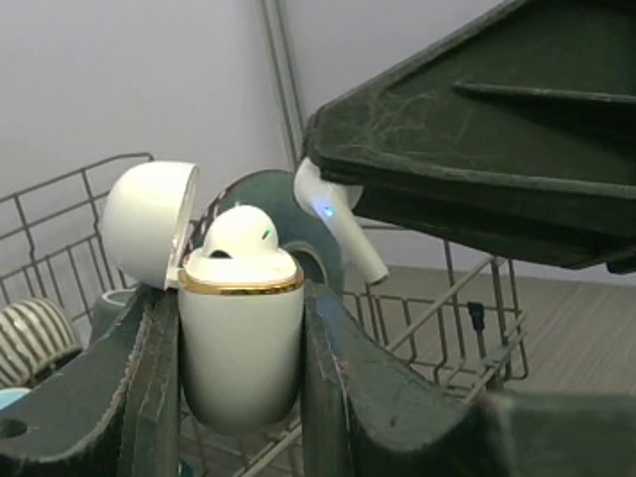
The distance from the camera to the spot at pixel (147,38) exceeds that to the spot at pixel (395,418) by 77.9 centimeters.
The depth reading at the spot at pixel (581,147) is 15.8 centimeters.
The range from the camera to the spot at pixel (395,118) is 15.0 centimeters.
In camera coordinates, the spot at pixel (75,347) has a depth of 67.5 centimeters.
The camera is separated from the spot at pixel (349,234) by 15.5 centimeters.
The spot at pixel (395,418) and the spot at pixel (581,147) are 10.2 centimeters apart.
